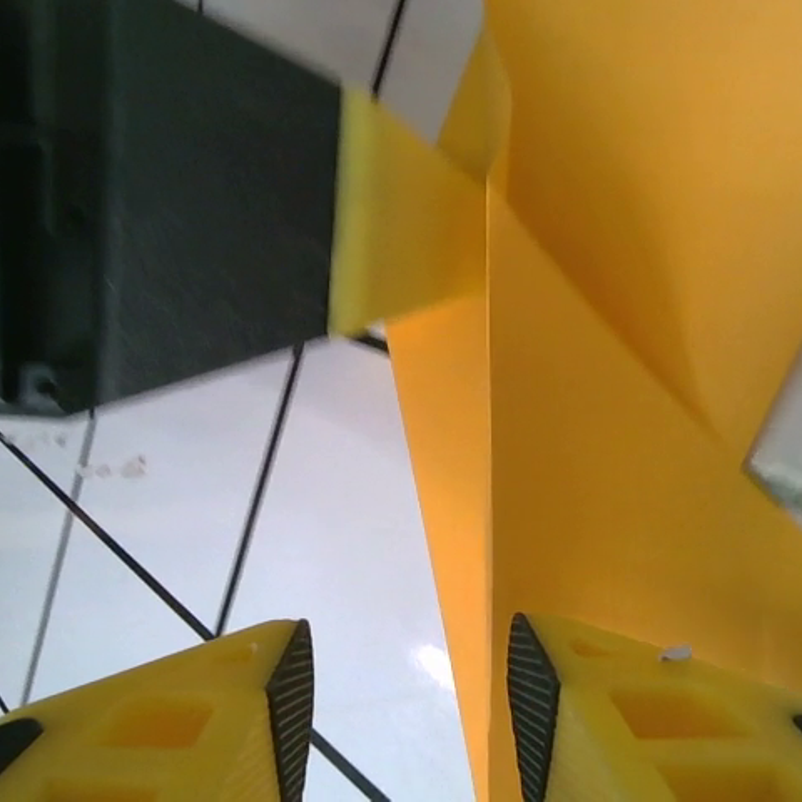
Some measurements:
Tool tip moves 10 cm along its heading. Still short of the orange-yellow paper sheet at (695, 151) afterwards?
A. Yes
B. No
B

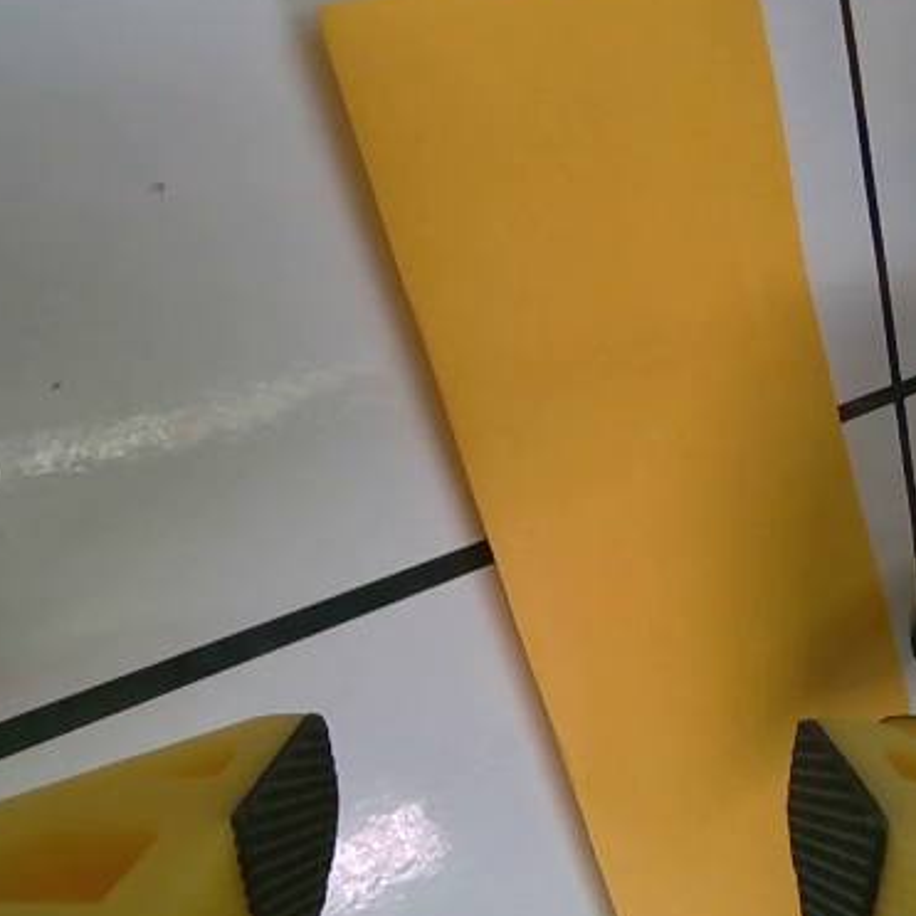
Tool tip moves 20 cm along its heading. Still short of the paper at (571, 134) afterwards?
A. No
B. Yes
A

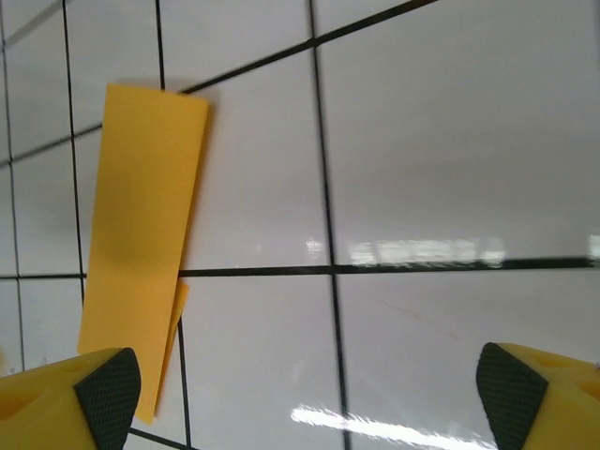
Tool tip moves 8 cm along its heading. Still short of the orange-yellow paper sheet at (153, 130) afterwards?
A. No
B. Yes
B

